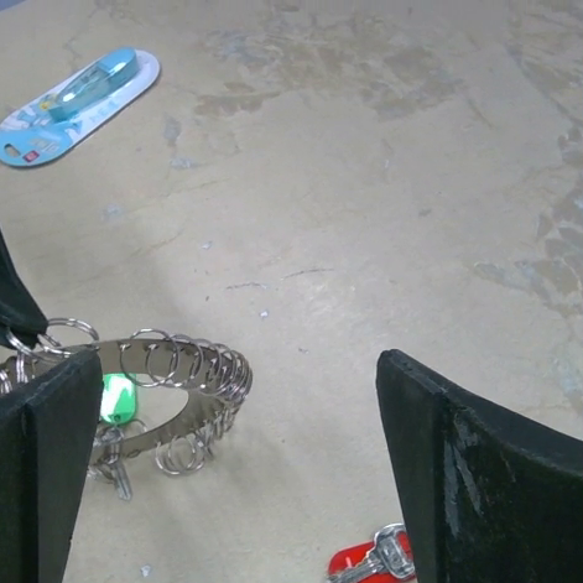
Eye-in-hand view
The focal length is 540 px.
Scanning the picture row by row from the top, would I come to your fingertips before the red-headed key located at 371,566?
yep

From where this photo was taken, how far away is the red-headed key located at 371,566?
10.7 in

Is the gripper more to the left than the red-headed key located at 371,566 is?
yep

